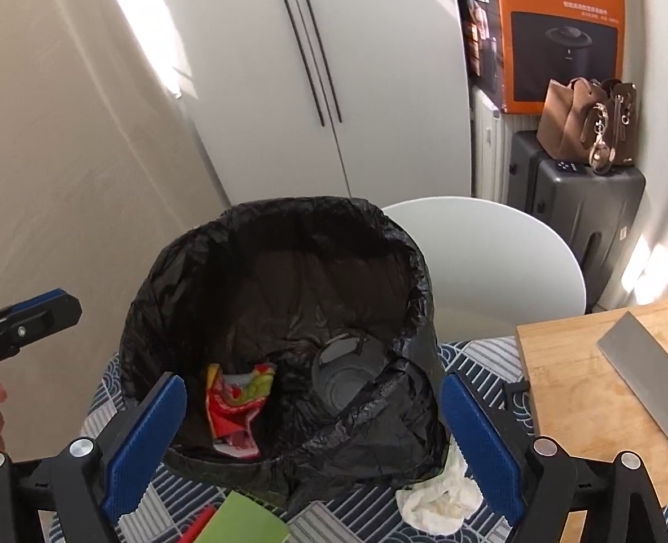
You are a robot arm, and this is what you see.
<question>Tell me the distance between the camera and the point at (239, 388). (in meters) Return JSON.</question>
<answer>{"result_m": 0.350}</answer>
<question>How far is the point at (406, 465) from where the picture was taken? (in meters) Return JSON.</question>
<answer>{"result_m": 0.161}</answer>
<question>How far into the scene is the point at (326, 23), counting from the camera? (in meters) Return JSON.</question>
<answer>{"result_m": 0.891}</answer>
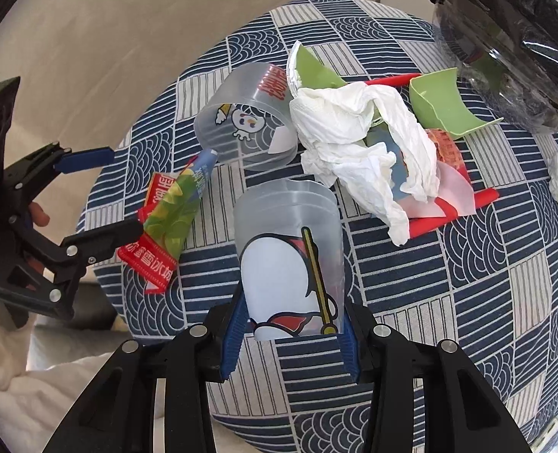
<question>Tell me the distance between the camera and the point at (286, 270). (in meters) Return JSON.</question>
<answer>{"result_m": 0.088}</answer>
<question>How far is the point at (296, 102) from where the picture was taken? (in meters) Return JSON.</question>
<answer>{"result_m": 0.123}</answer>
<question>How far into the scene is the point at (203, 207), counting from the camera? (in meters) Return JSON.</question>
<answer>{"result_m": 0.200}</answer>
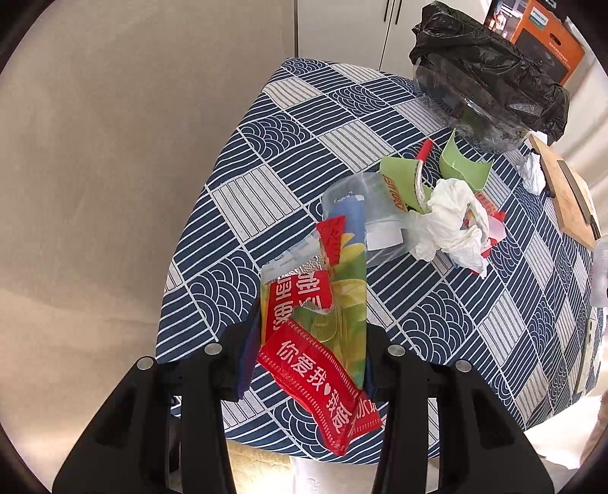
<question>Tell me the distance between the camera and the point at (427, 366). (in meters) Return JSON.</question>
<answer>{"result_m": 0.070}</answer>
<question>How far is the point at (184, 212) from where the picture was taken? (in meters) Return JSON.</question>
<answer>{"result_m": 0.520}</answer>
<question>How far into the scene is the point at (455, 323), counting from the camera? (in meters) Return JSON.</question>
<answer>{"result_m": 0.201}</answer>
